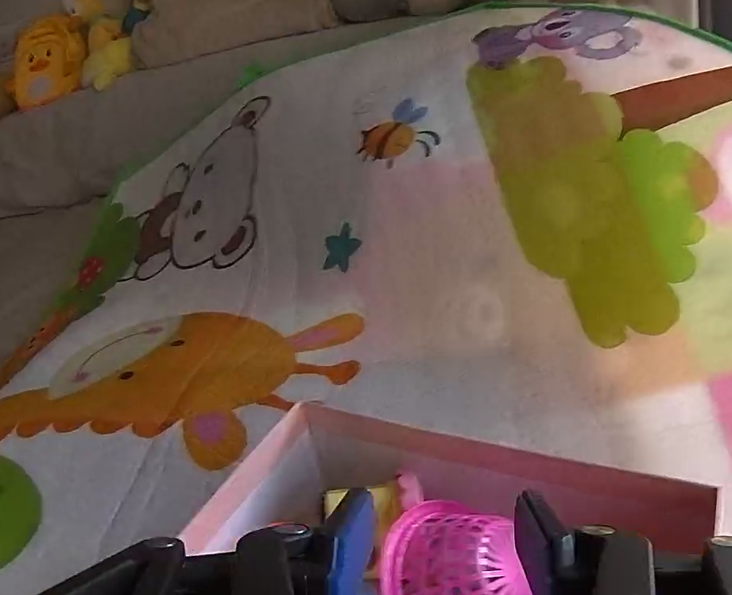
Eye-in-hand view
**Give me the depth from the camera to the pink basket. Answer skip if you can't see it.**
Approximately 165 millimeters

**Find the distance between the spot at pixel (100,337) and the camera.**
Approximately 552 millimeters

